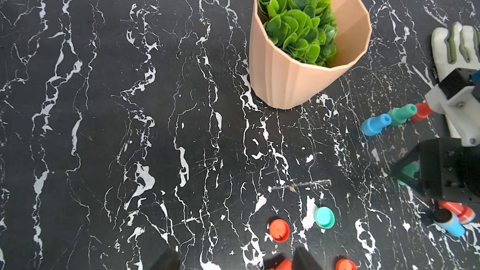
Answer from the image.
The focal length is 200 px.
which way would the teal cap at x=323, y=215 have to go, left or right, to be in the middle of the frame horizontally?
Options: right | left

left

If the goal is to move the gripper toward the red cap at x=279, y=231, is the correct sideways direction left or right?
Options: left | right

right

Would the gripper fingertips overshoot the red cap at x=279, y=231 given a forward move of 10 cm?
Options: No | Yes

No

